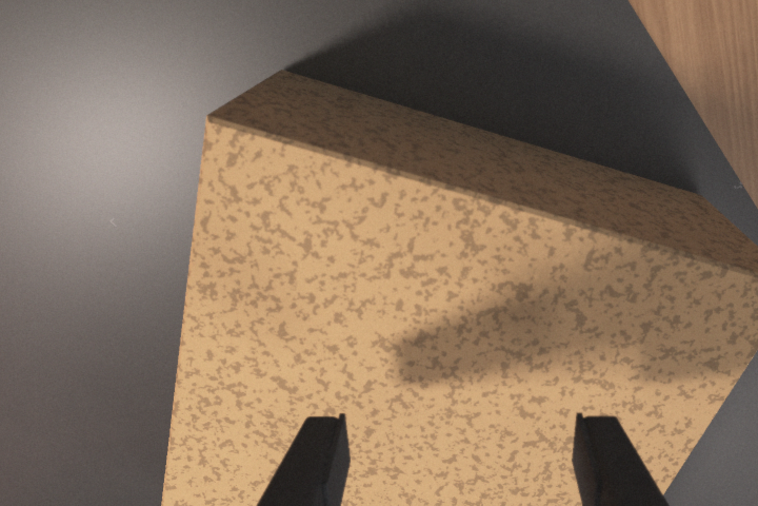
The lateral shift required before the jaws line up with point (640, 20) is 4.3 cm right.
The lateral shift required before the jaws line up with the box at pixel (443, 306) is 0.3 cm left.
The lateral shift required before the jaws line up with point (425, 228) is 0.7 cm left.
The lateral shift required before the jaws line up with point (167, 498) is 7.0 cm left.
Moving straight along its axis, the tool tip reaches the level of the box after 1.7 cm.
